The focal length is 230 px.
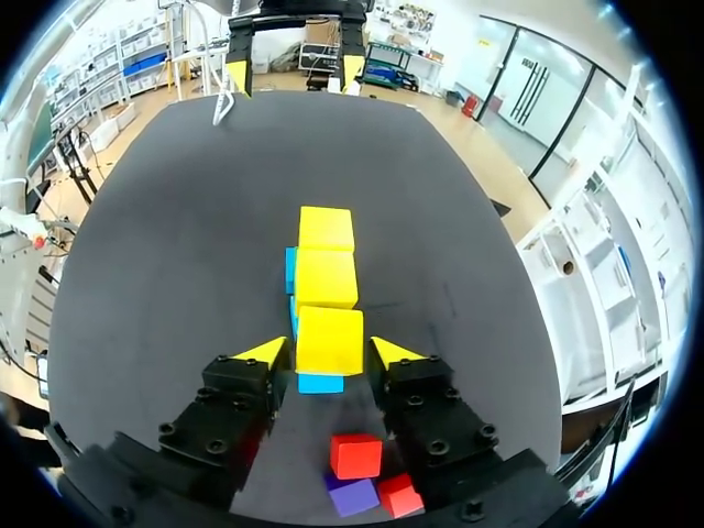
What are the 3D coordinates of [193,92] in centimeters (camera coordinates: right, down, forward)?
(-202.9, -231.0, 220.1)

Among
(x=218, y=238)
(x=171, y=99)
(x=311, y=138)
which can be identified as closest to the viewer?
(x=218, y=238)

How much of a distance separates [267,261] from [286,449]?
16.8cm

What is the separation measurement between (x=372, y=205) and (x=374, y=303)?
0.410 ft

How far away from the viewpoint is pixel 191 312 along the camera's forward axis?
17.2 centimetres

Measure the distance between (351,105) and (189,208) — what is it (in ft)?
1.362

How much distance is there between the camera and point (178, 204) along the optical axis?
230mm

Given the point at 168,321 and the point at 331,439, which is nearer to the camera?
the point at 331,439

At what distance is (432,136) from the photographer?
0.435m

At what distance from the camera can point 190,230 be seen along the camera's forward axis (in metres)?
0.215

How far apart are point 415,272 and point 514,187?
116.69 inches

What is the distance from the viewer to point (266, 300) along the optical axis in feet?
0.633

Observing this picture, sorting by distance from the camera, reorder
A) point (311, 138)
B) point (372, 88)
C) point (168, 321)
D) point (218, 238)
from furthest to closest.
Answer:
point (372, 88) > point (311, 138) > point (218, 238) > point (168, 321)

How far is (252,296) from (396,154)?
1.029ft

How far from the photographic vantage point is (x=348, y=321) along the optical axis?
109 millimetres

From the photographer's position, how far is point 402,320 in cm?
20.4

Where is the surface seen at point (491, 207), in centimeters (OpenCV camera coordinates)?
(27.1, -8.5, 33.6)

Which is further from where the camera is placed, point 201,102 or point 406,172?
point 201,102

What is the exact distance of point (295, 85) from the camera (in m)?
2.518

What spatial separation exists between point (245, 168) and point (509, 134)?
429.9 centimetres

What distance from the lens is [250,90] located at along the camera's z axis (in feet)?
0.529

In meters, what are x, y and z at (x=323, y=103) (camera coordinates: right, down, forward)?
(-0.027, -0.330, 0.426)

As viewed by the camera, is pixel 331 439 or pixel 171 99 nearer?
pixel 331 439
